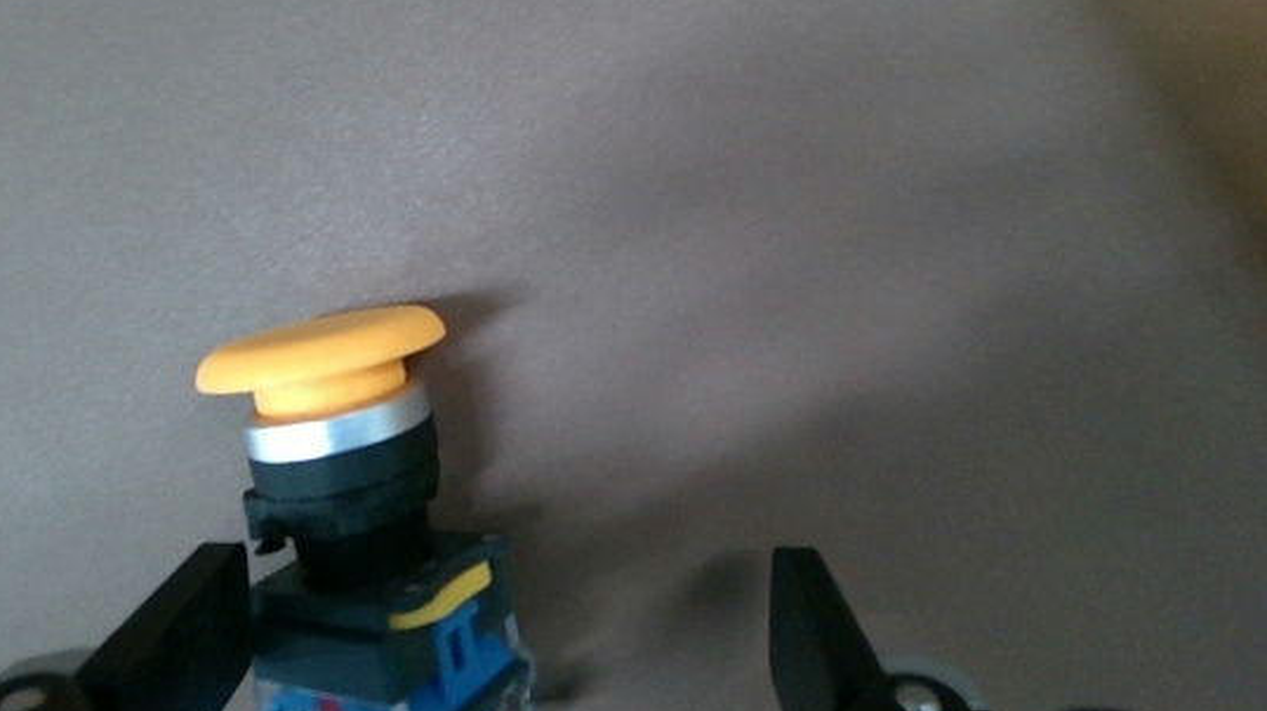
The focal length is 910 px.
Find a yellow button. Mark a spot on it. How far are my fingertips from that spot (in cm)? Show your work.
Where the fingertips would meet: at (520, 568), depth ≈ 16.4 cm
Yellow button: at (316, 368), depth ≈ 13.8 cm
Forward = object depth − fingertip depth = 13.8 − 16.4 = -2.6 cm
Right of the fingertips ≈ -2.9 cm
Down from the fingertips ≈ -4.0 cm
Total distance = √(forward² + right² + down²) = √((-2.6)² + (-2.9)² + (-4.0)²) = 5.6 cm
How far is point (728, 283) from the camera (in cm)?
15.9
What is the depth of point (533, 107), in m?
0.161
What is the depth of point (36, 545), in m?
0.182
